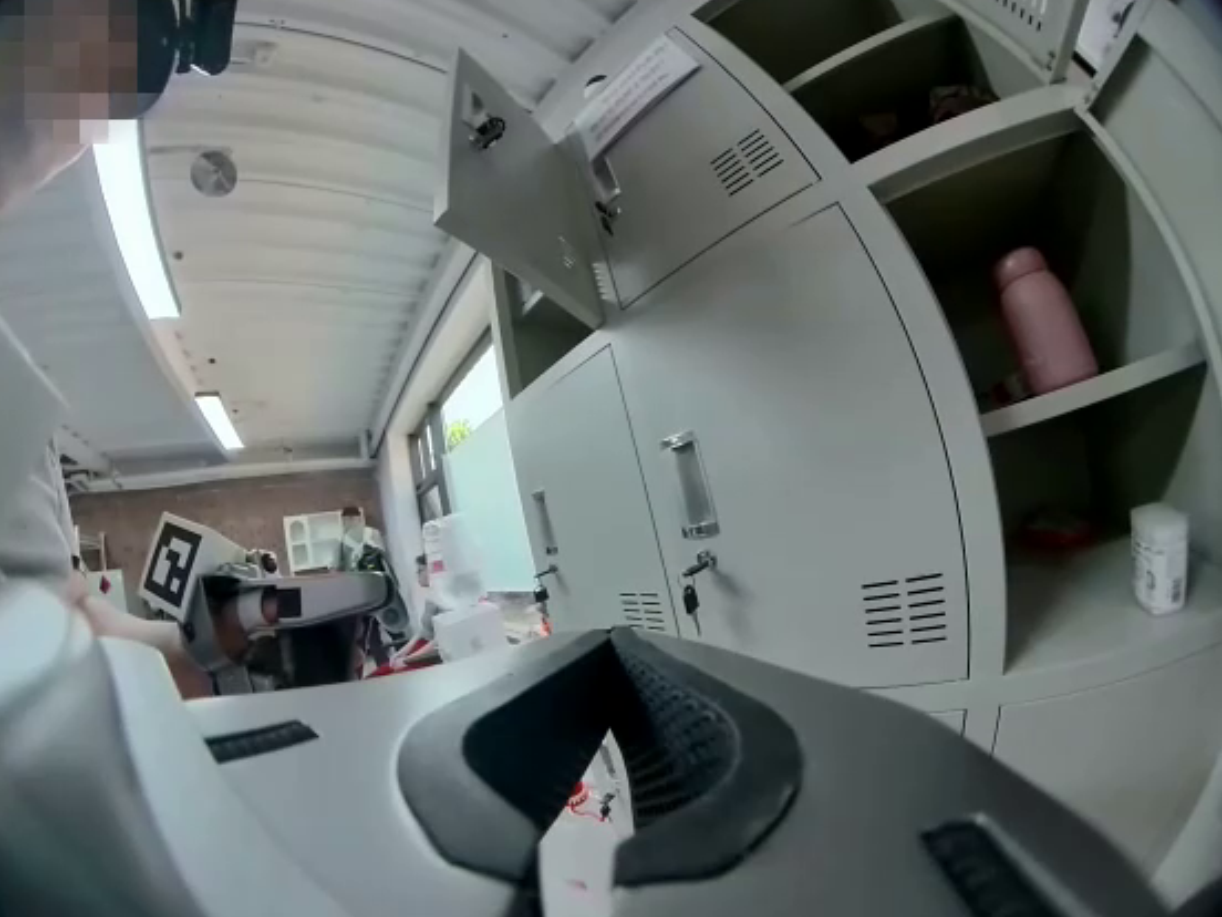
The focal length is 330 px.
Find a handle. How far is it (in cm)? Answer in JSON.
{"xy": [702, 523], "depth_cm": 33.5}
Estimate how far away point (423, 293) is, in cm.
199.5
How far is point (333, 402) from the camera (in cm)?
290.9
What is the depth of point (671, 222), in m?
0.33
